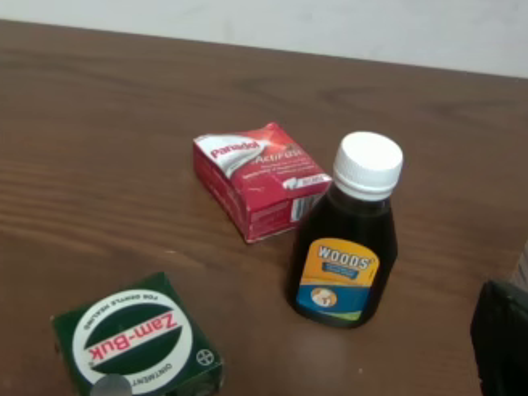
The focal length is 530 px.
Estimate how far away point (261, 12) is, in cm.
59.0
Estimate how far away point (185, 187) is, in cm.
38.7
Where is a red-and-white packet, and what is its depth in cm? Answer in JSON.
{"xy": [258, 171], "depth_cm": 35.1}
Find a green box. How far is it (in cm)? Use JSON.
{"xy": [142, 359], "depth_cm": 23.7}
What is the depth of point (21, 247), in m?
0.326
